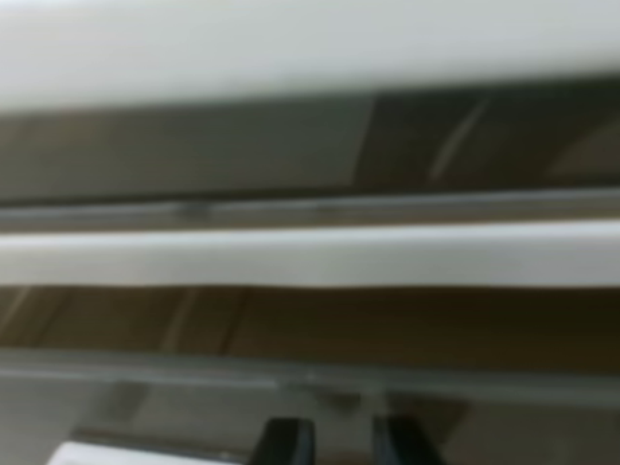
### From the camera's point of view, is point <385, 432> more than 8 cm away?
yep

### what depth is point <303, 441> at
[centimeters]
10.6 cm

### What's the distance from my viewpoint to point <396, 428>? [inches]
4.3 in

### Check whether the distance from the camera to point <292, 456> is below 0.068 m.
nope

